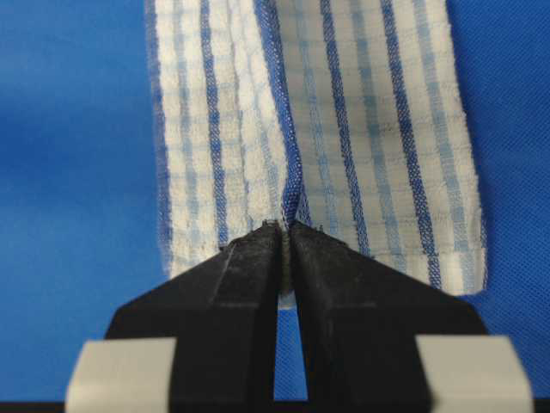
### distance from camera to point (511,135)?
8.9 inches

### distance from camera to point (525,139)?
8.9 inches

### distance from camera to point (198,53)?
9.8 inches

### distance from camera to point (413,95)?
9.1 inches

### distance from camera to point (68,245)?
10.1 inches

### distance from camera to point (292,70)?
9.2 inches

